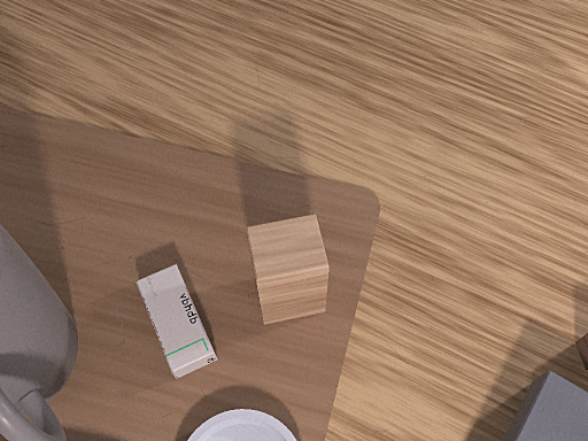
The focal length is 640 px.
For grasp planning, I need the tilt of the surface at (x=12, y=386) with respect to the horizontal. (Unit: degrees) 87 degrees
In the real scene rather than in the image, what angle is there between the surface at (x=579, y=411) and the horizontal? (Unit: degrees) 0 degrees
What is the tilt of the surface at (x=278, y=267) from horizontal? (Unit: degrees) 0 degrees
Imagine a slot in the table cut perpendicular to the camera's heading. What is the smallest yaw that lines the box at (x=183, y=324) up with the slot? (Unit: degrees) 64 degrees
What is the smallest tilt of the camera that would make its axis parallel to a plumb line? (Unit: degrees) 27 degrees
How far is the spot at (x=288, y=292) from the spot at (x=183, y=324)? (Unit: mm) 62 millimetres
